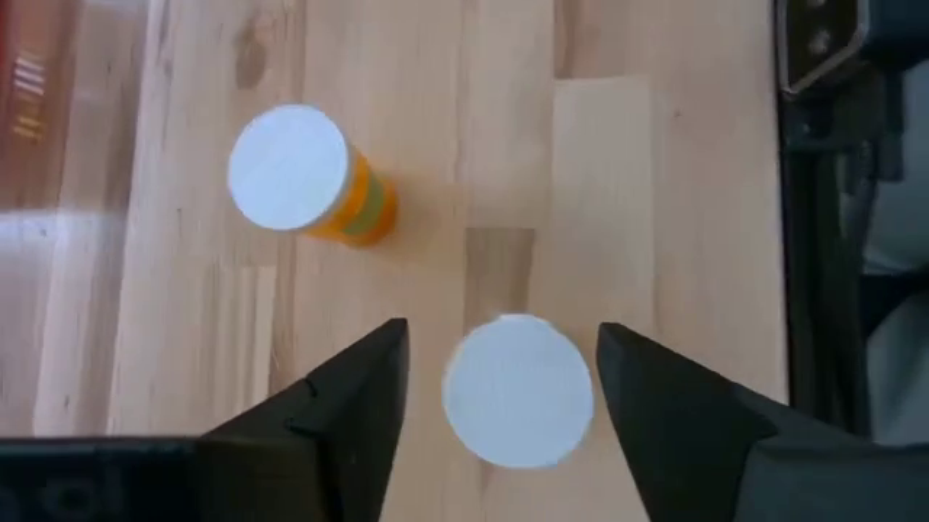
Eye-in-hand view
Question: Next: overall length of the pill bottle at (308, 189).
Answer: 70 mm.

